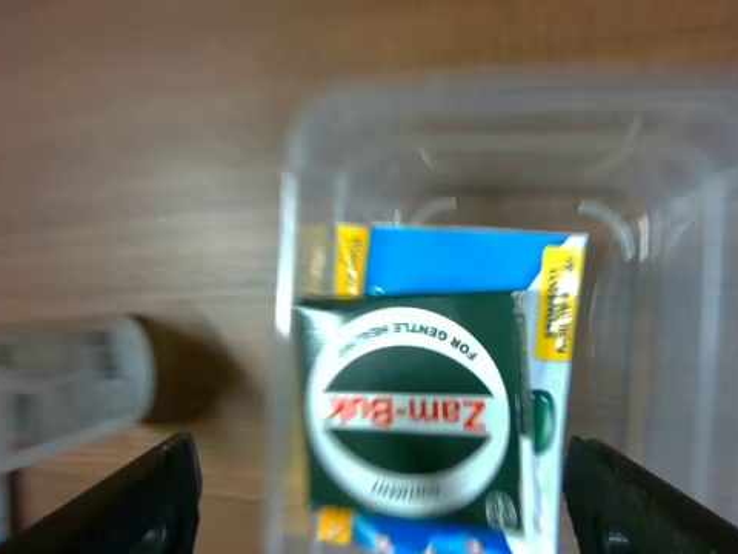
Prompt: How close are the fingertips to the container at [643, 160], distance-wise?
Options: 9 centimetres | 38 centimetres | 18 centimetres
Response: 18 centimetres

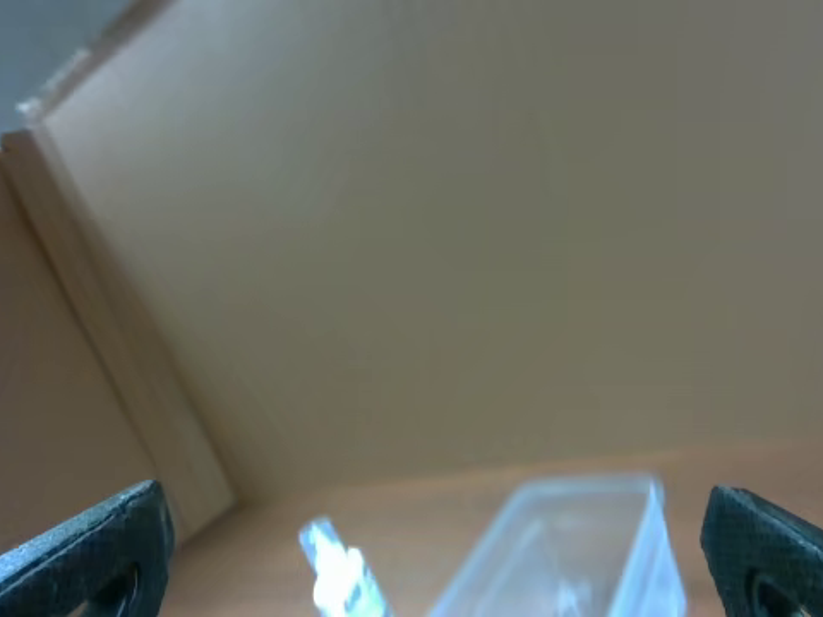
Prompt: How close are the fingertips to the container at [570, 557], distance-wise?
Options: 67 centimetres | 29 centimetres | 44 centimetres
Response: 44 centimetres

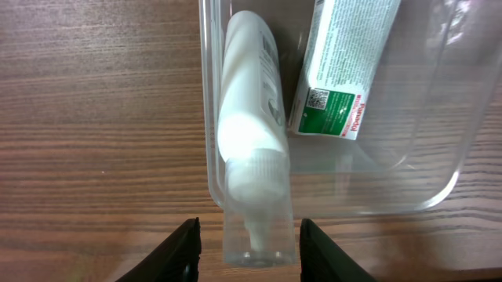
Prompt: How close are the fingertips to the container at [387, 172], distance-wise?
Options: 20 centimetres | 4 centimetres | 7 centimetres | 12 centimetres
Response: 20 centimetres

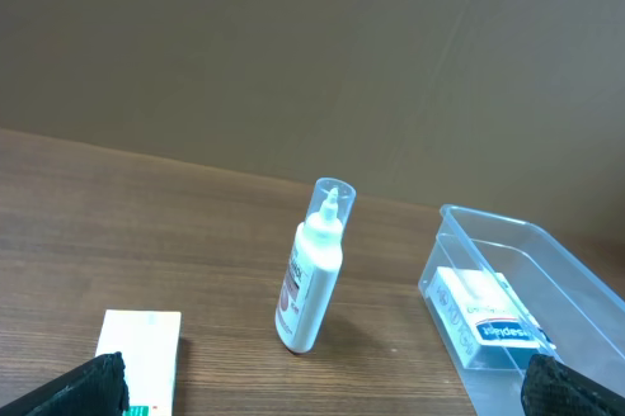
Prompt: How close are the fingertips to the small white bottle, distance-wise?
Options: 39 centimetres | 19 centimetres
Response: 19 centimetres

